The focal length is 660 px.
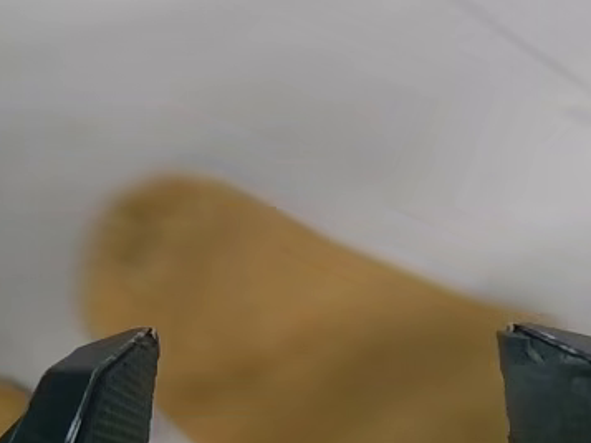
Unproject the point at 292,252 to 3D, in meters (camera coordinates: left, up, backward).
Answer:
(0.001, -0.010, -0.206)

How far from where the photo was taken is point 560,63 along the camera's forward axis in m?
0.266

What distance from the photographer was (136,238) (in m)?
0.214

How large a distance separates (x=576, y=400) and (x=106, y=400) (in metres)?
0.055

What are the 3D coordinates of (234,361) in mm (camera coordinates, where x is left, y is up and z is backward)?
(17, -40, -181)

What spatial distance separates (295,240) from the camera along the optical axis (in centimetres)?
20.9

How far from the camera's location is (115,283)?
0.204m

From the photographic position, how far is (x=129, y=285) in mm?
203

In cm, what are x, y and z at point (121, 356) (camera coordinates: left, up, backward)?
(2.2, -1.7, -8.1)

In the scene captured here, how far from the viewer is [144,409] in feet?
0.301

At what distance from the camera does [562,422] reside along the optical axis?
7.9cm

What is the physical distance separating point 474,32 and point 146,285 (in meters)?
0.175

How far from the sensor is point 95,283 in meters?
0.204

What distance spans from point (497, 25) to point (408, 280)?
0.142m

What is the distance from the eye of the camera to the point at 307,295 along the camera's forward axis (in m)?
0.196

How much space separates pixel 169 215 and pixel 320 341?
70 millimetres
